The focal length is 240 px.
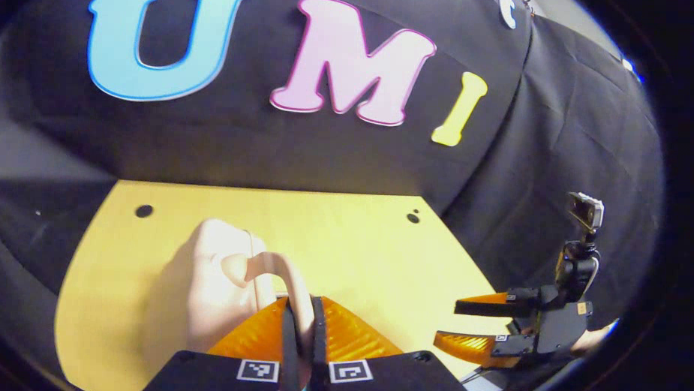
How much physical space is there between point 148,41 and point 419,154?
0.803 meters

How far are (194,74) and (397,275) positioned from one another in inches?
27.73

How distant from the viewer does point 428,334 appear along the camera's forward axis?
0.456 meters

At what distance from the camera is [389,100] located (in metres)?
0.561

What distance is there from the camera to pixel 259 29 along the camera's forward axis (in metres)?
0.334

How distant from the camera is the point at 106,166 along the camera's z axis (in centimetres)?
44.0

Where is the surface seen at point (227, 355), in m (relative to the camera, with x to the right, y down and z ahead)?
(-0.043, 0.072, 0.066)

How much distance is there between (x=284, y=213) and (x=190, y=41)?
0.552 meters

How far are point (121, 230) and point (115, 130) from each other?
29.5cm

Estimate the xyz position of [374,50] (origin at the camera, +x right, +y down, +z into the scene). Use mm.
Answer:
(75, -361, 449)

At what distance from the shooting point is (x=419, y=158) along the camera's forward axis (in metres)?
0.775

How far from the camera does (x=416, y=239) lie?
757mm

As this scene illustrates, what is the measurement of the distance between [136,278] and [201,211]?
0.287m

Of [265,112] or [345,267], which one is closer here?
[265,112]

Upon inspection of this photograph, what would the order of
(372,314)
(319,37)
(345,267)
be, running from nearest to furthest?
(319,37), (372,314), (345,267)

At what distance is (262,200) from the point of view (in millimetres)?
690

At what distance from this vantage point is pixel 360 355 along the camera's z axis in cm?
7.6

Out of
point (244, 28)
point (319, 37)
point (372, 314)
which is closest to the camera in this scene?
point (244, 28)

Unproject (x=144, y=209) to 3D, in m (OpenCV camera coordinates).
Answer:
(-0.550, 0.049, 0.496)

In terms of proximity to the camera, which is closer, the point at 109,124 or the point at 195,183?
the point at 109,124

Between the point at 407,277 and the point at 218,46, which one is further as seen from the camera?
the point at 407,277

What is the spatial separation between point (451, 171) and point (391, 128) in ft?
1.317

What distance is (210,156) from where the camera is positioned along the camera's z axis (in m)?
0.534
